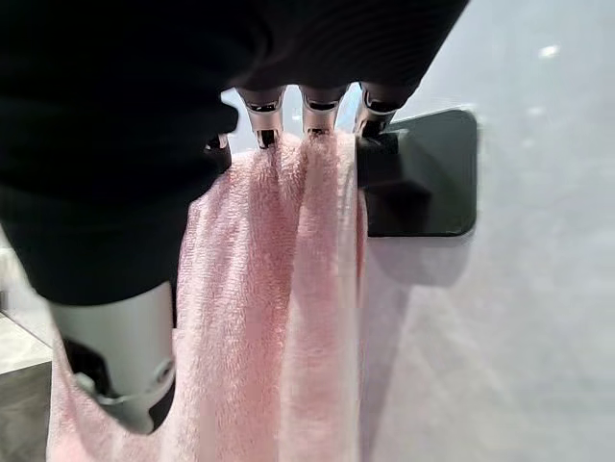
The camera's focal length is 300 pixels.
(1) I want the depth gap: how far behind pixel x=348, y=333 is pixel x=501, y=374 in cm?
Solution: 2.9 cm
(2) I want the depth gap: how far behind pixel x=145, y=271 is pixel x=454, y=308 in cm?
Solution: 13.4 cm
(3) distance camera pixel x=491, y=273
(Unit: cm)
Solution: 18.7 cm
